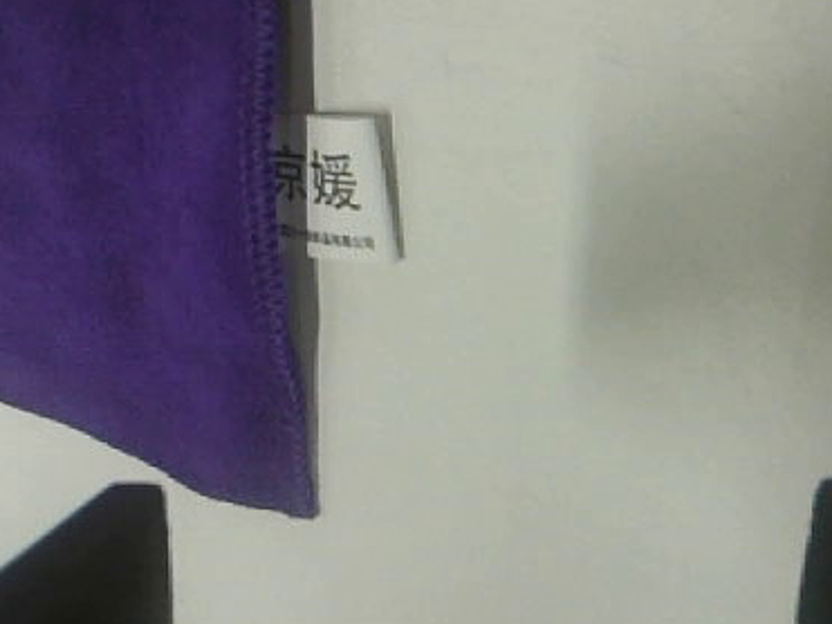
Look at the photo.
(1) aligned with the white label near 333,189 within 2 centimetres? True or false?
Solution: False
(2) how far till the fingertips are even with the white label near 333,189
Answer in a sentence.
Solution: The along-axis distance from the fingertips to the white label near 333,189 works out to 3.0 inches.
